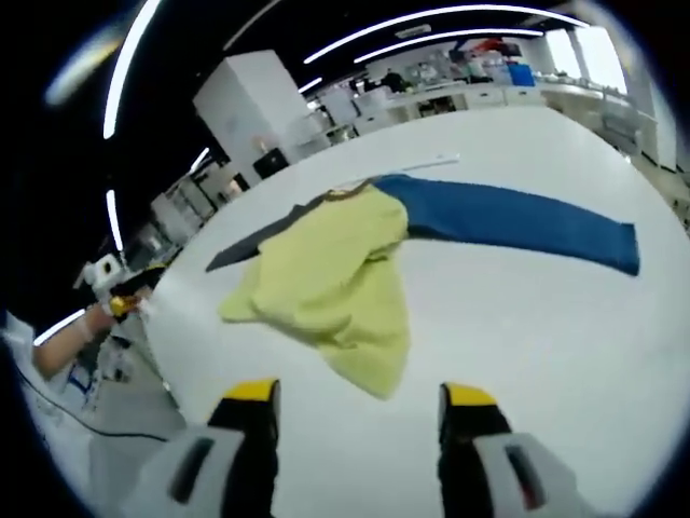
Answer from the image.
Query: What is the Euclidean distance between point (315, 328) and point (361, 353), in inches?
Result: about 2.0 inches
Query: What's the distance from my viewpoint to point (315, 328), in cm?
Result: about 20.9 centimeters
